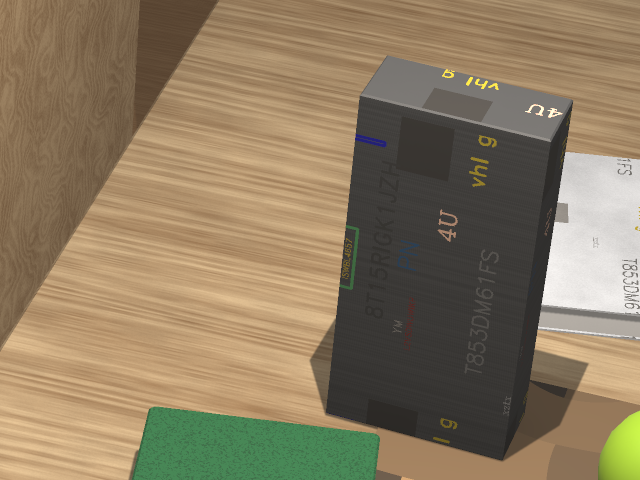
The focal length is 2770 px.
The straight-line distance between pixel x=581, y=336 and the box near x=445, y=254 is 16 cm.
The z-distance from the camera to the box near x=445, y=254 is 122 cm.
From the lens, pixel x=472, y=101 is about 120 cm away.
